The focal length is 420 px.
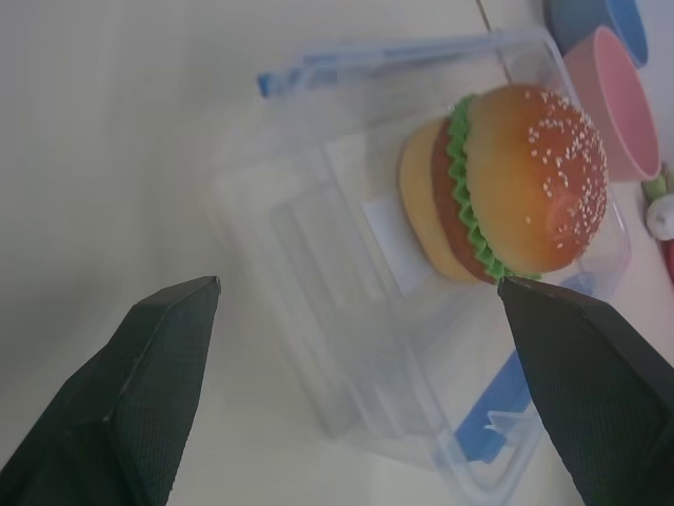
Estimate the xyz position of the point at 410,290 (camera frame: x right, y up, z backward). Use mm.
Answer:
(34, -17, -193)

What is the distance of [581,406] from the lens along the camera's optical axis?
2.76 inches

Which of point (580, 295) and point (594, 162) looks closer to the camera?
point (580, 295)

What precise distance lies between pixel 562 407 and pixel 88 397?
0.257 ft

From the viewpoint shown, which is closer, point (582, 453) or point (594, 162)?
point (582, 453)

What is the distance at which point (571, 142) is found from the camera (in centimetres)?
18.2

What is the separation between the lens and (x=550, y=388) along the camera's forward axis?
79mm

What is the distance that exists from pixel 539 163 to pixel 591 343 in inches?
5.04

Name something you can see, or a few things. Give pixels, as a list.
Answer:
- pink bowl [625,99]

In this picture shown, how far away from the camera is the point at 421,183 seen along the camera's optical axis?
0.197 metres

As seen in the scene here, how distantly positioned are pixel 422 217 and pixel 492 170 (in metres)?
0.037

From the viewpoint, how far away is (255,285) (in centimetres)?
14.2

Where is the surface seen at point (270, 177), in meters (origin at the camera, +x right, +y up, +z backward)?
(-0.025, 0.028, -0.153)

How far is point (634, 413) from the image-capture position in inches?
2.38

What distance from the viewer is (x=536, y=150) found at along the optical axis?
176 mm

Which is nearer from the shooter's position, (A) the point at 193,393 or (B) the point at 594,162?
(A) the point at 193,393

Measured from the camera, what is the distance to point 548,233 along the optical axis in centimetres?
17.8

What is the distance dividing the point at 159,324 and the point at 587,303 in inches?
2.94
